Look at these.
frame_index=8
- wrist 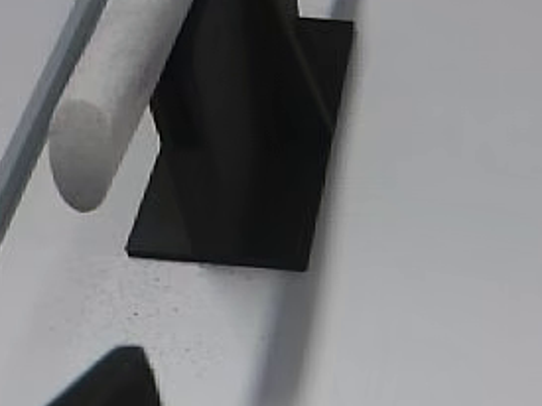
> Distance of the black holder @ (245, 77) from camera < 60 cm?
yep
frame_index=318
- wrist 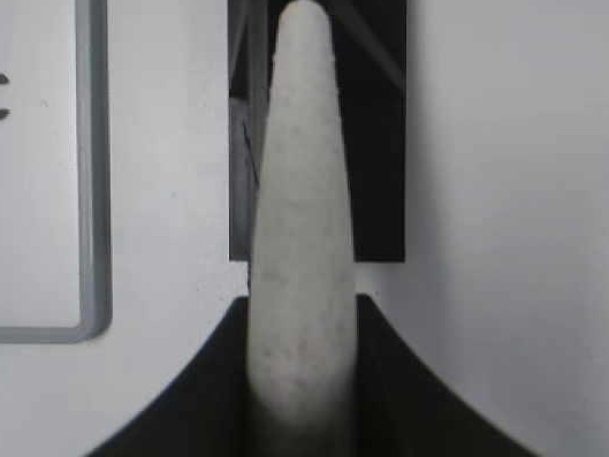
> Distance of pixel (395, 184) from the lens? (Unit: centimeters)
25.1 cm
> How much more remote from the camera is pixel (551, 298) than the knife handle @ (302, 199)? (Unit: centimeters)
15.8 cm
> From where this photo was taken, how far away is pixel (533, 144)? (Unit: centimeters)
24.9 cm
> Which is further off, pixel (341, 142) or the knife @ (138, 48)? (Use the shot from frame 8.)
pixel (341, 142)
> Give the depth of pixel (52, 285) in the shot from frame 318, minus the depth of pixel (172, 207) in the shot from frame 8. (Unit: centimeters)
-18.4 cm
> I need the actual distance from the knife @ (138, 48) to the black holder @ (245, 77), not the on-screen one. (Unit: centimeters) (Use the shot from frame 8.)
11.2 cm
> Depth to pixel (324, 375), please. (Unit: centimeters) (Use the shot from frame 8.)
39.1 cm
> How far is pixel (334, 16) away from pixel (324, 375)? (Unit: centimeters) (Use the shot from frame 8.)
21.4 cm
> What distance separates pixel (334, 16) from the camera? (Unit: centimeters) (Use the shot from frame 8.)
52.1 cm
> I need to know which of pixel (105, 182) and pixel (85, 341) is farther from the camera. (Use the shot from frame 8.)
pixel (85, 341)
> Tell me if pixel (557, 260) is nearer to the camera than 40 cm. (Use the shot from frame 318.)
yep
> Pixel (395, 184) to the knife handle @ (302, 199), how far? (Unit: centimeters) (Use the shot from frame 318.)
16.1 cm
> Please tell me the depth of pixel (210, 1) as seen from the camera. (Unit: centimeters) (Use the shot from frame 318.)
25.4 cm
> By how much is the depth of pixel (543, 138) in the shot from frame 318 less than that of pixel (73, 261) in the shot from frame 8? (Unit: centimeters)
18.9 cm
